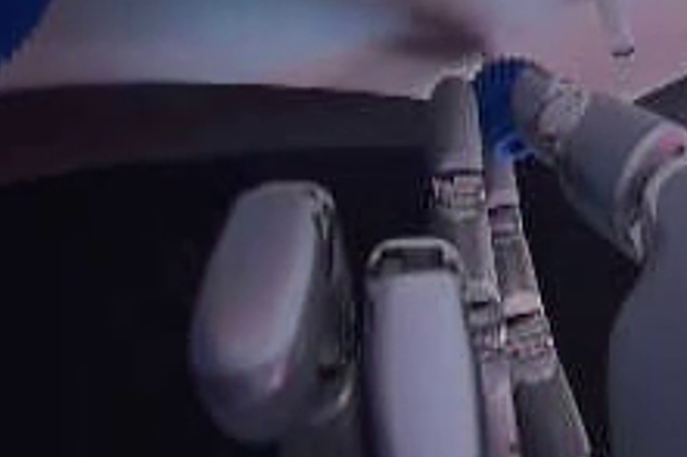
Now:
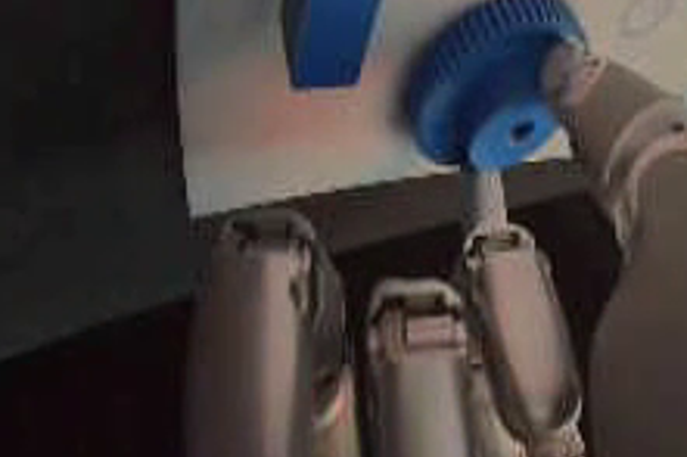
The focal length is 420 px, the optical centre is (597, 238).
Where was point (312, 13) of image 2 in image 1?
moved
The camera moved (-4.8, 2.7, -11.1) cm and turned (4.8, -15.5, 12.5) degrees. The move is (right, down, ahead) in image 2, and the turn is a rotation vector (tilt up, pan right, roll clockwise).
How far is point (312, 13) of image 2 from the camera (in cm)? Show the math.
In image 1: it moved, so can't triangulate
Estimated depth ≈ 4.9 cm
